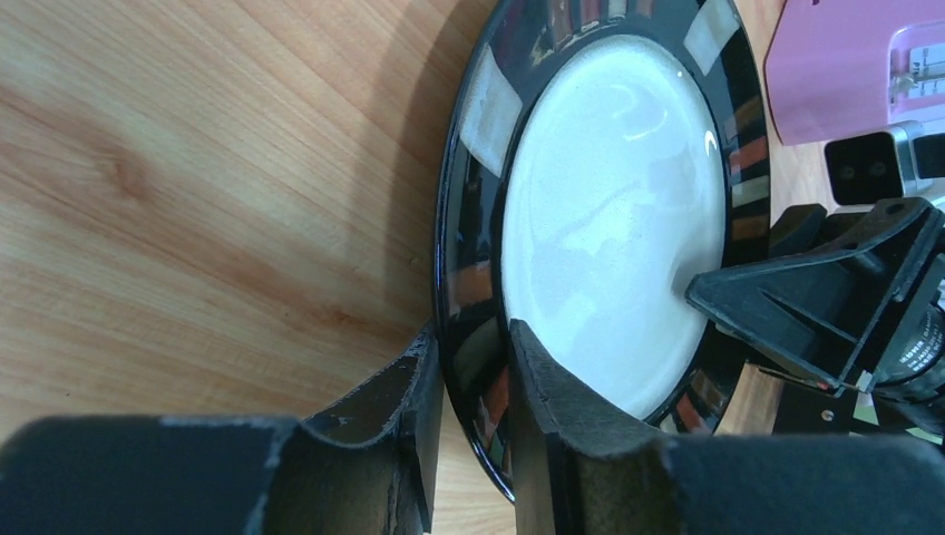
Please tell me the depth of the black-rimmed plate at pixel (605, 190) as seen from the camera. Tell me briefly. Looks like 0.192 m.
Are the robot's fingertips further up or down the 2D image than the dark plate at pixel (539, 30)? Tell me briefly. The robot's fingertips are further down in the 2D image.
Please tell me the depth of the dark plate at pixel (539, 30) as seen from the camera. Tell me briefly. Looks like 0.144 m.
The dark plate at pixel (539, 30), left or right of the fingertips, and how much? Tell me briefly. 0.019 m right or so.
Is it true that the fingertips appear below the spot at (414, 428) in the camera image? No.
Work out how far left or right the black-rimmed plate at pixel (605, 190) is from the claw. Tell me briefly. 0.051 m right, approximately.
